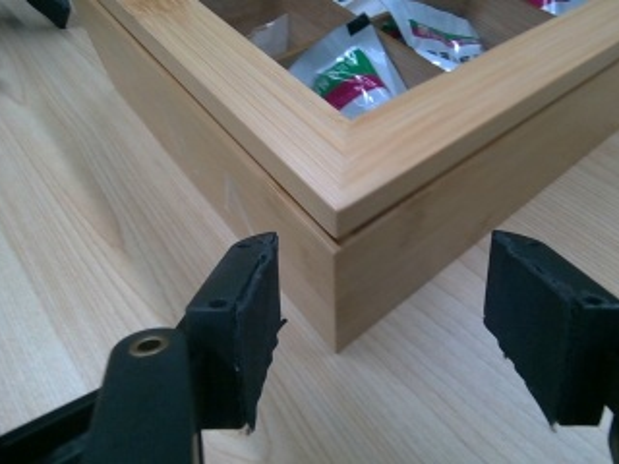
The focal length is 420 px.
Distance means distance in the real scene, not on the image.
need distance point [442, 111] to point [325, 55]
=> Approximately 0.059 metres.
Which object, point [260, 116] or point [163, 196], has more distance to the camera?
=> My answer is point [163, 196].
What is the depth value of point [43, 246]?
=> The depth is 0.210 metres.
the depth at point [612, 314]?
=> Looks like 0.064 metres.
